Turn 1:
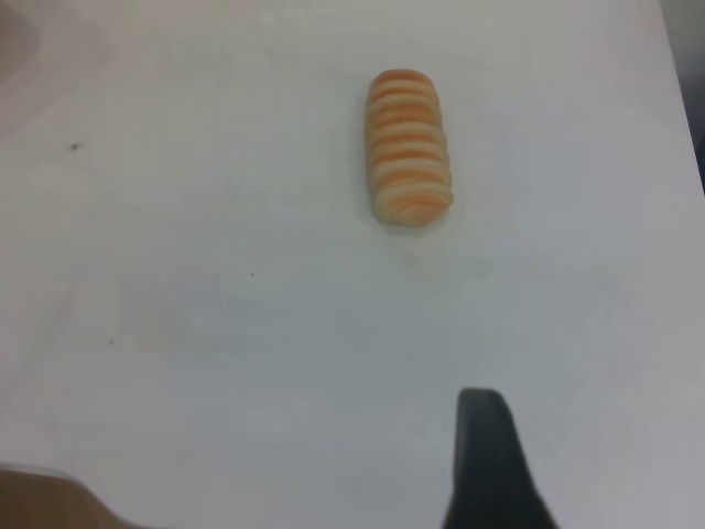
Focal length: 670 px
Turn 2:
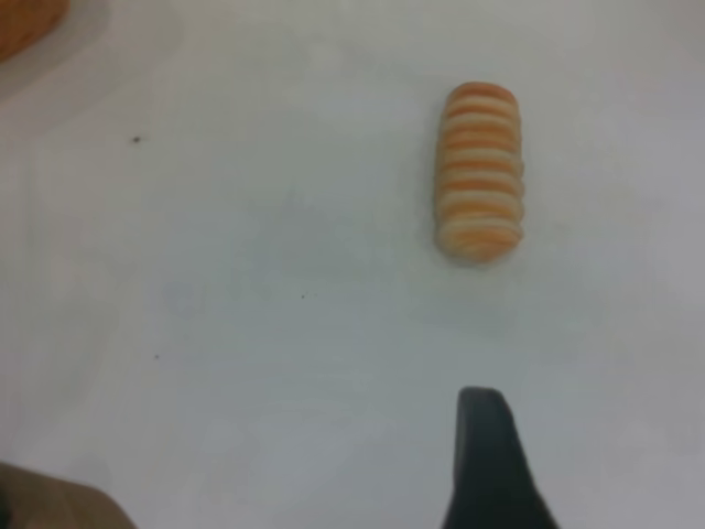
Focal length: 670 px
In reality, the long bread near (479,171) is 0.06m wide.
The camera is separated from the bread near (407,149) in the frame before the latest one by 0.50m.
